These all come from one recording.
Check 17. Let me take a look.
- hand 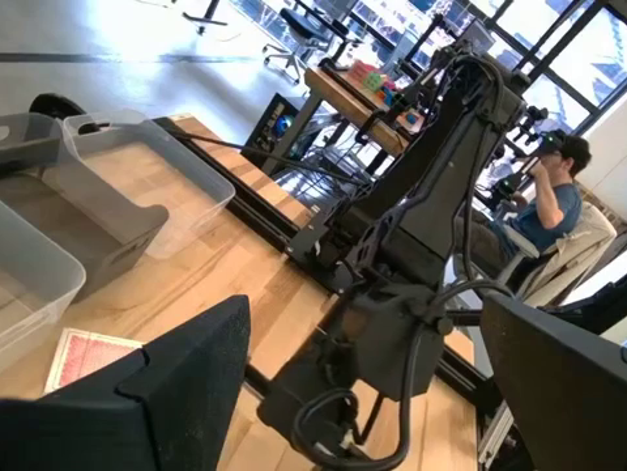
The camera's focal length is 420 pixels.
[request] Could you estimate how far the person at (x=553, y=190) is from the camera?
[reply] about 2.02 metres
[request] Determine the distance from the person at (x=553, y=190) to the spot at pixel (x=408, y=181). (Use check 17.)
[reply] about 1.79 metres
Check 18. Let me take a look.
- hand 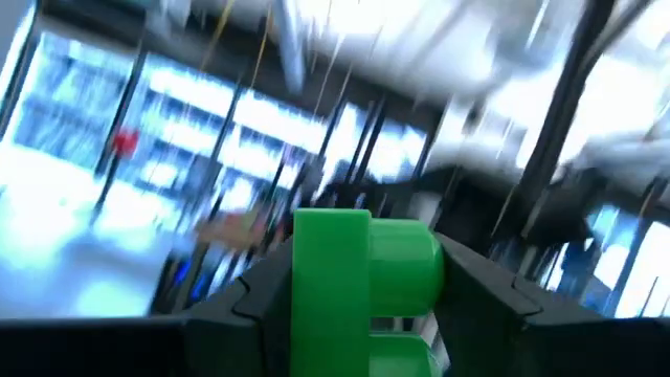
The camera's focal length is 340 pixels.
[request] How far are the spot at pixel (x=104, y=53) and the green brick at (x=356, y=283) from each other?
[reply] about 5.33 metres
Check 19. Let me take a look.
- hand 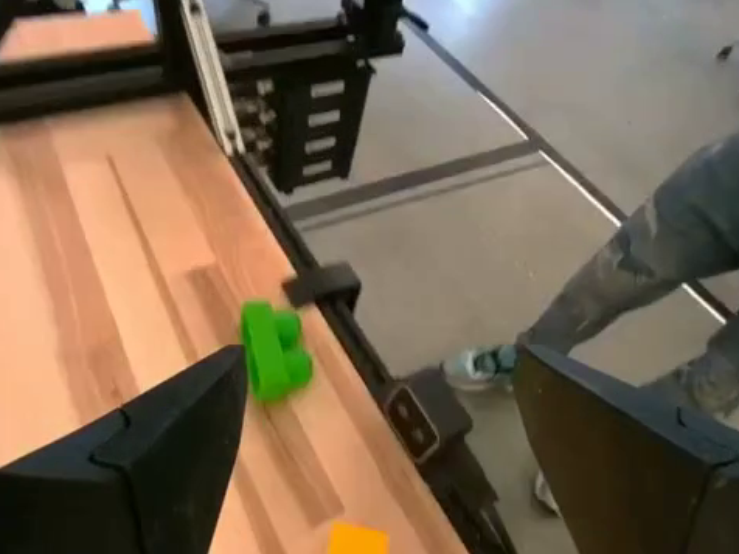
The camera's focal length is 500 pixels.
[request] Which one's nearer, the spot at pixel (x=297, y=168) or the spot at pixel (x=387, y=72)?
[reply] the spot at pixel (x=297, y=168)
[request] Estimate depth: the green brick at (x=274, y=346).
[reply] about 0.33 metres
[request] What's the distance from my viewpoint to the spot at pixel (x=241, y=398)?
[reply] about 0.10 metres
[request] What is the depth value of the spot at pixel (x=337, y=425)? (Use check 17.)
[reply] about 0.30 metres
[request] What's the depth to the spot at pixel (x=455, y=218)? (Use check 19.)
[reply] about 1.68 metres
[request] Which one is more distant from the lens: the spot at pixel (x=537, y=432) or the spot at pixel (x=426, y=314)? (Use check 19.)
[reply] the spot at pixel (x=426, y=314)
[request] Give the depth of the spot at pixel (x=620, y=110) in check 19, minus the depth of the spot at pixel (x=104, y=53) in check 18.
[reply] -1.90 metres
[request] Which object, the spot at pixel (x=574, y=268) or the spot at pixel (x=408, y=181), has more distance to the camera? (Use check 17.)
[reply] the spot at pixel (x=574, y=268)
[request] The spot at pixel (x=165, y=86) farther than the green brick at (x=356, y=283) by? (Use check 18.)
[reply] about 4.19 metres
